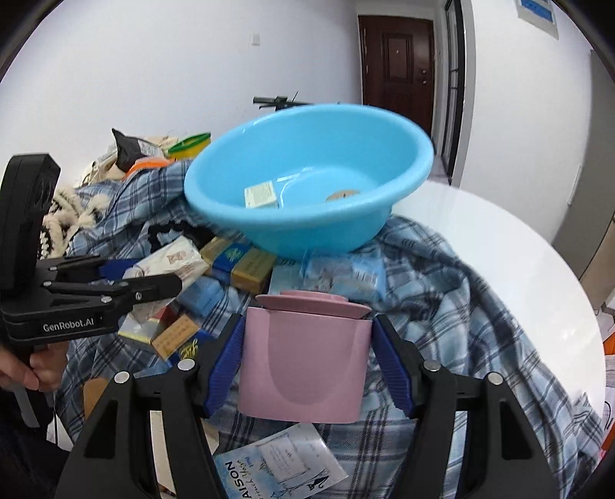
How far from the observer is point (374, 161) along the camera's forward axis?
343 millimetres

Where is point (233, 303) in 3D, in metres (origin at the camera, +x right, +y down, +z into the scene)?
(-0.078, 0.049, 0.243)

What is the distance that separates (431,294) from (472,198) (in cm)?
34.0

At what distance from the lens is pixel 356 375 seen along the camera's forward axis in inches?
4.05

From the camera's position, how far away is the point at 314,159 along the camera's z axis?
0.400m

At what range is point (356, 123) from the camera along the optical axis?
1.100 ft

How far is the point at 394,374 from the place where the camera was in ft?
0.258

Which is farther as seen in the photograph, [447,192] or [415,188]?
[447,192]

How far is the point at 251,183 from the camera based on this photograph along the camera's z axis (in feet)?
1.218

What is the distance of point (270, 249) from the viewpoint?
267mm

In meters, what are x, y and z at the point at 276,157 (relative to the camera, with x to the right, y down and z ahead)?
(-0.051, -0.175, 0.385)

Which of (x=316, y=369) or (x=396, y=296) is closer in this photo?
(x=316, y=369)

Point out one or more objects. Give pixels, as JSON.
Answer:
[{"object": "white table", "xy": [519, 237]}]

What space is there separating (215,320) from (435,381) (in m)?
0.223

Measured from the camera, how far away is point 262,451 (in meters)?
0.120

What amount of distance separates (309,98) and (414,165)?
79.22 inches

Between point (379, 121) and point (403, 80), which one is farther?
point (403, 80)

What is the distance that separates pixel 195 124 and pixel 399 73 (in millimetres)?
3594
